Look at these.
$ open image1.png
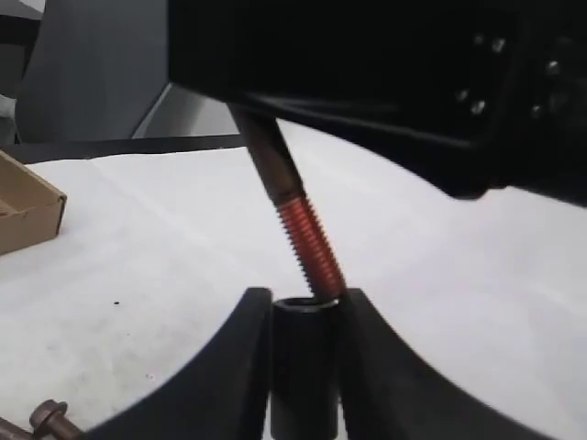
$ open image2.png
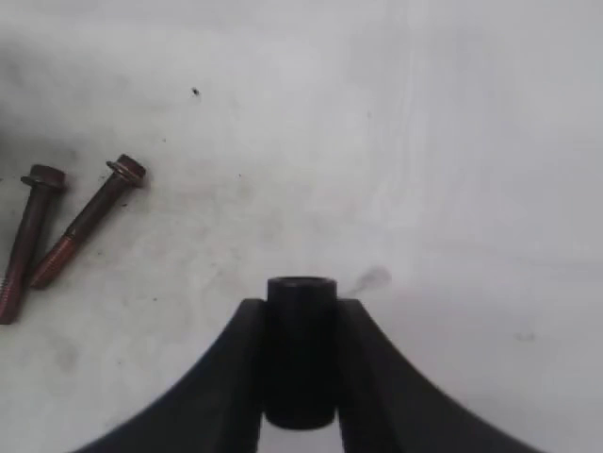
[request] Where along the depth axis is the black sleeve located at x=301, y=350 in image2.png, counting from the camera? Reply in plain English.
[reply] Looks like 0.107 m.
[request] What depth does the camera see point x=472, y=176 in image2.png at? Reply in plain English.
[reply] The camera is 0.269 m from point x=472, y=176 in image2.png.
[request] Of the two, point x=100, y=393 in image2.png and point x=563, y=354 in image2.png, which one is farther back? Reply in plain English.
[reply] It would be point x=563, y=354 in image2.png.
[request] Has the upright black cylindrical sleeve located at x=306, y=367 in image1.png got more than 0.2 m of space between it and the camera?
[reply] No
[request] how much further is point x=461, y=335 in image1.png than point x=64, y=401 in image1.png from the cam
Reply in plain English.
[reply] About 0.187 m.
